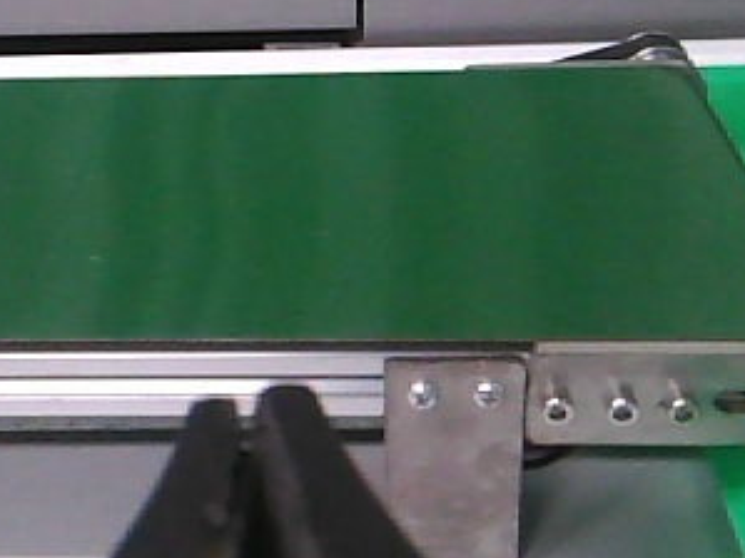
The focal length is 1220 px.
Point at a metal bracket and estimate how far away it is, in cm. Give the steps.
Position in the image: (452, 409)
Edge pixels: (387, 463), (521, 463)
Apparent size = 521 - 387 = 134 px
Actual size ≈ 3.3 cm
Depth = focal length * actual size / apparent size = 1220 * 3.3 / 134 = 30.0 cm
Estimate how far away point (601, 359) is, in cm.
28.6
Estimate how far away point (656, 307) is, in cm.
29.9
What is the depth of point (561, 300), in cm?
30.4
